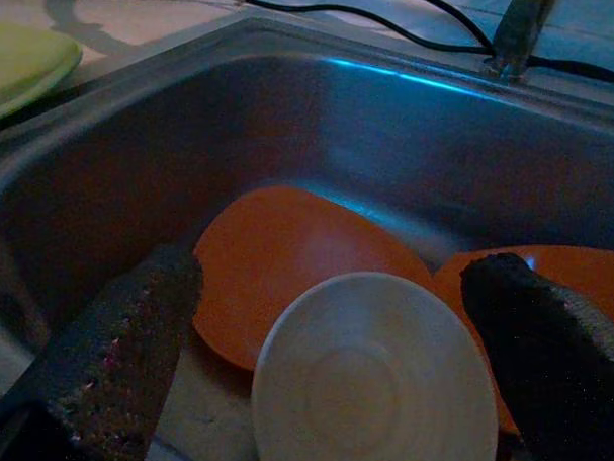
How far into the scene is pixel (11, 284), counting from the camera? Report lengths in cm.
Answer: 17.7 cm
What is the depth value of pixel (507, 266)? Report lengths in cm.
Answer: 9.0 cm
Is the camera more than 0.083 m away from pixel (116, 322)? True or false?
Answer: false
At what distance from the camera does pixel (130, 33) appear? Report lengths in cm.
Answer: 36.0 cm
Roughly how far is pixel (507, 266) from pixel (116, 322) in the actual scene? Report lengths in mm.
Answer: 79 mm
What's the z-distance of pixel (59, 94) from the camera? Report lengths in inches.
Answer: 10.2 in
